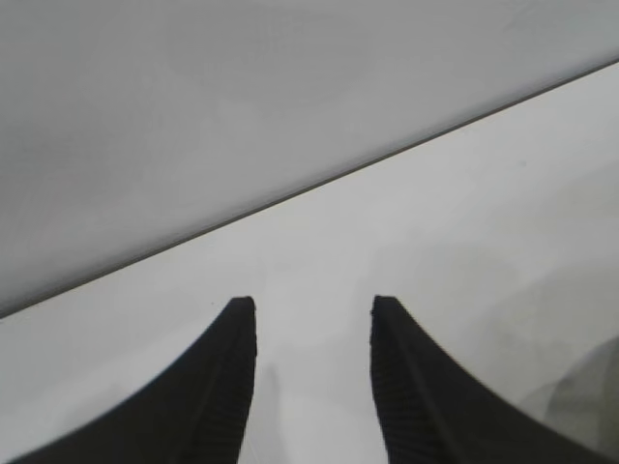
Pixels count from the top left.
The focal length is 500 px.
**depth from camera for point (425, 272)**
It's roughly 33 centimeters from the lens.

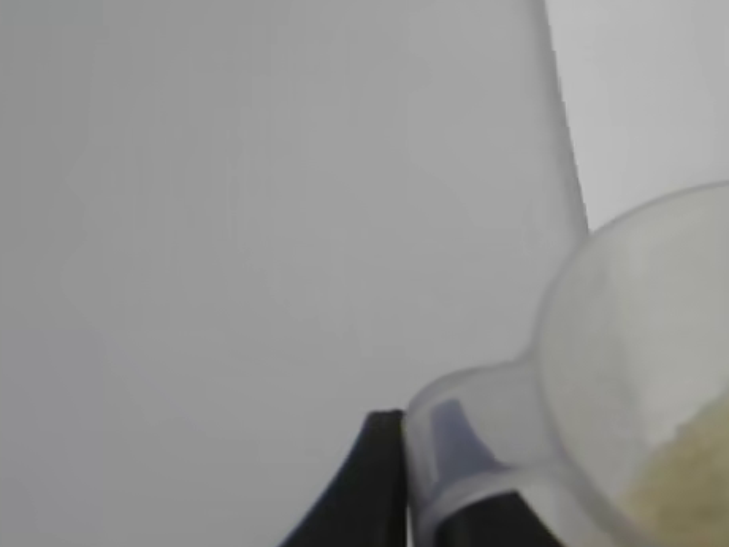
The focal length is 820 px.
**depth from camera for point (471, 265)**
It's roughly 46 centimeters from the lens.

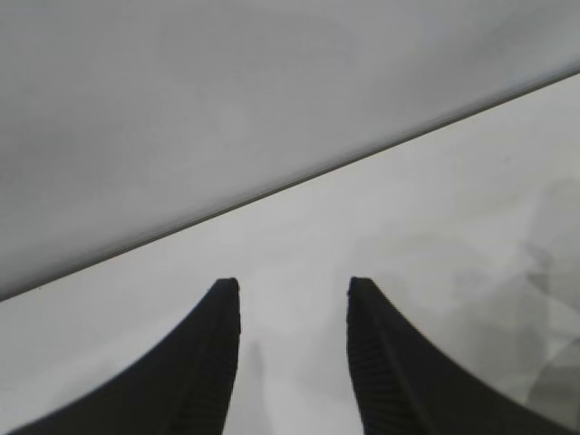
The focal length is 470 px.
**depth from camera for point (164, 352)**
It's roughly 8 centimeters from the lens.

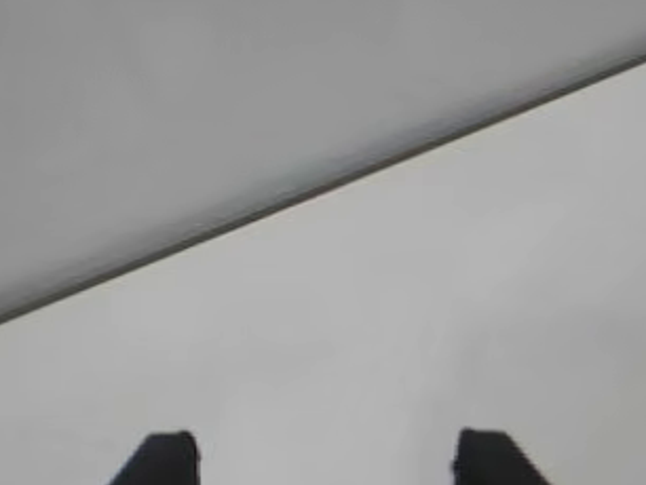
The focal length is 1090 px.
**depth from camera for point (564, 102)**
It's roughly 37 centimeters from the lens.

